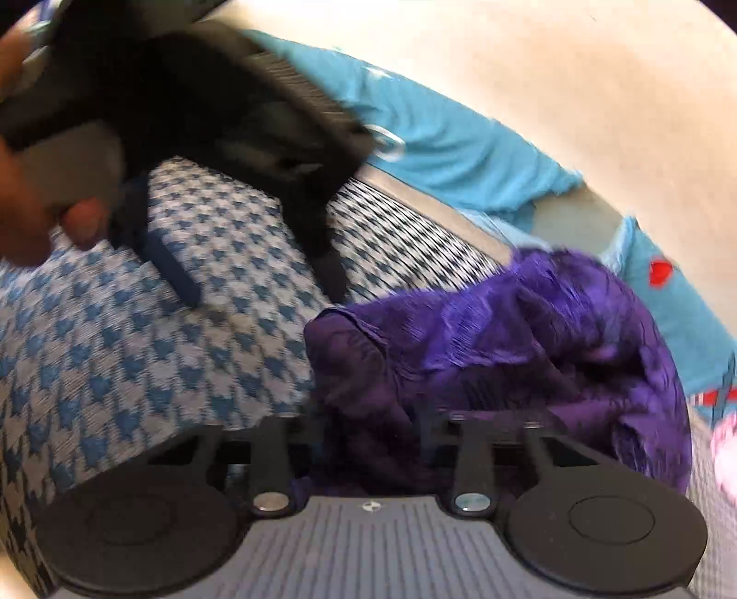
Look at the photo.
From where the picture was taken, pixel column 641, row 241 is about 0.393 meters away.
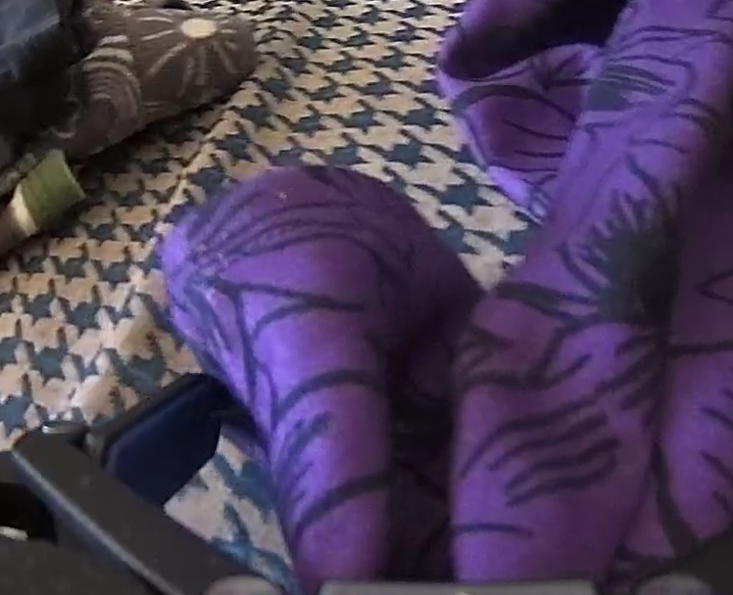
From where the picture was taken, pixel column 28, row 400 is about 0.211 meters away.
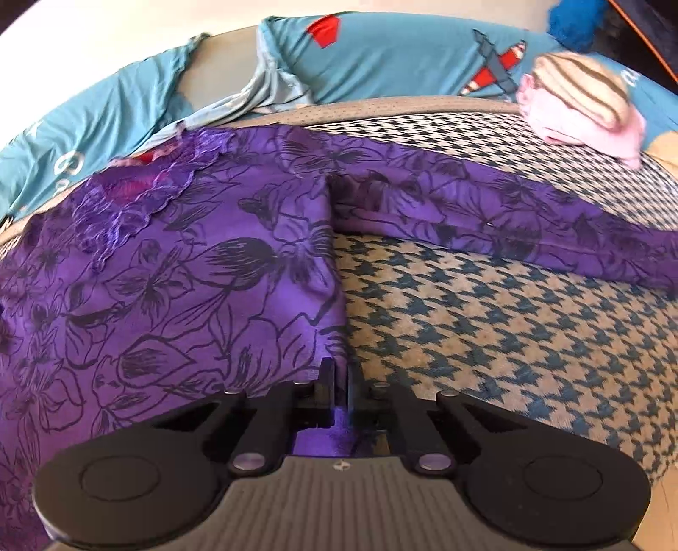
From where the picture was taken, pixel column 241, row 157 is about 0.322 meters away.
